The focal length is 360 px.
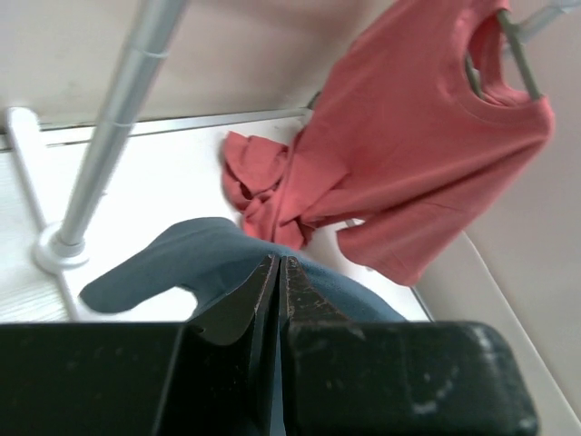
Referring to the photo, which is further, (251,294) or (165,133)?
(165,133)

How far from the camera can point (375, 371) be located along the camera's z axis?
0.031 meters

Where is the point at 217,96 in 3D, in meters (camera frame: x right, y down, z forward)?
(-0.140, -0.234, 0.655)

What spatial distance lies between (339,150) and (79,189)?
466 mm

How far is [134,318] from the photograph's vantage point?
0.430m

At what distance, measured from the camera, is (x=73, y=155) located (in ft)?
1.557

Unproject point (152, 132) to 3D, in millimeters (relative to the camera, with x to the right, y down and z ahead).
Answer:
(-225, -146, 567)

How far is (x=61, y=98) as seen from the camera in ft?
1.502

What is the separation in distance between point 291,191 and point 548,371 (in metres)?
0.614

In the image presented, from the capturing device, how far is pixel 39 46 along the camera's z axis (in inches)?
15.06

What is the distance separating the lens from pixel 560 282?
0.636m

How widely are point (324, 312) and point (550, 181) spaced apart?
68.5cm

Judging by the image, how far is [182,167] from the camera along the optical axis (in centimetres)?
56.7

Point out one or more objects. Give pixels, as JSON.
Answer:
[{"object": "blue cloth", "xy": [182, 263]}]

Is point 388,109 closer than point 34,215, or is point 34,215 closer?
point 34,215

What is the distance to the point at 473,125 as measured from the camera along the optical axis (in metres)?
0.456

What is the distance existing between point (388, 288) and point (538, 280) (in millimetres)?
274

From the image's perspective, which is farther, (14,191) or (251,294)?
(14,191)
